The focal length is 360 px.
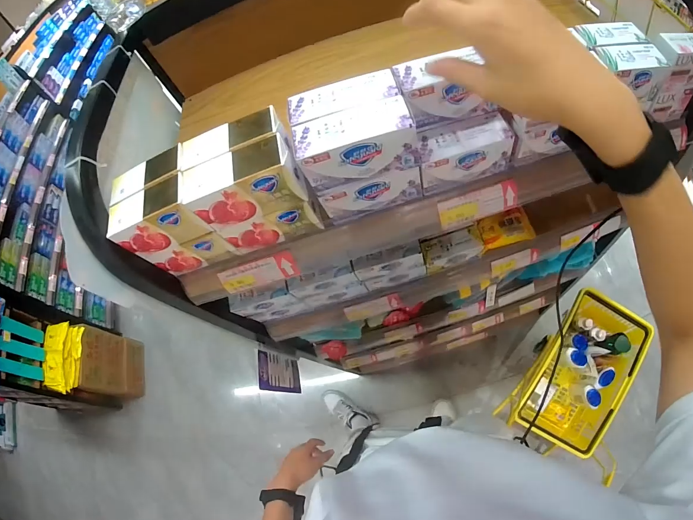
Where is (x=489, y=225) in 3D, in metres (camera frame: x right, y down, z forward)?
(0.238, -0.055, 0.573)

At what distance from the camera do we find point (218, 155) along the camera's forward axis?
0.297 metres

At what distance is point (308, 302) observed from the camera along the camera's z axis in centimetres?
57.3

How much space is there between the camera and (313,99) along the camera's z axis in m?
0.292

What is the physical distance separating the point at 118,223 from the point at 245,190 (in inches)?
5.47

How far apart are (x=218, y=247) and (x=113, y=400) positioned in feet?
6.078

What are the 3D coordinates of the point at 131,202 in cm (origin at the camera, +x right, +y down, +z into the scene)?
(-21.0, -5.3, 30.7)

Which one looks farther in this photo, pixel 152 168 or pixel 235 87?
pixel 235 87

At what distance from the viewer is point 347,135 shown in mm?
271

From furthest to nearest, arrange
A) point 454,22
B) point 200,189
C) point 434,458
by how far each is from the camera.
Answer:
1. point 434,458
2. point 200,189
3. point 454,22

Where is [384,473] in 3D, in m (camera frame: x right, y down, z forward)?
(0.047, 0.258, 0.384)

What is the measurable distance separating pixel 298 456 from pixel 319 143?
54.0 cm

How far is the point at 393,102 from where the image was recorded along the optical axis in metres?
0.272

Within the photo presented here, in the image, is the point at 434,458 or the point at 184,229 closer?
the point at 184,229

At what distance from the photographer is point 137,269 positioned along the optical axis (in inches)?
14.22

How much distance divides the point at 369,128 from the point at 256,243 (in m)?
0.179

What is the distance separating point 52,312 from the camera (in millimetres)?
1354

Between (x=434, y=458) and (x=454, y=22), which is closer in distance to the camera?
(x=454, y=22)

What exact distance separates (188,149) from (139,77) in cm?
28.5

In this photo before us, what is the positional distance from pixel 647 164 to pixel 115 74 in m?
0.550

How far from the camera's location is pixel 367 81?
0.947 ft

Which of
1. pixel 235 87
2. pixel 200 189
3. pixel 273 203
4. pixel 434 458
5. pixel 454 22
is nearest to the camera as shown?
pixel 454 22

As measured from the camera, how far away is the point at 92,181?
0.971ft
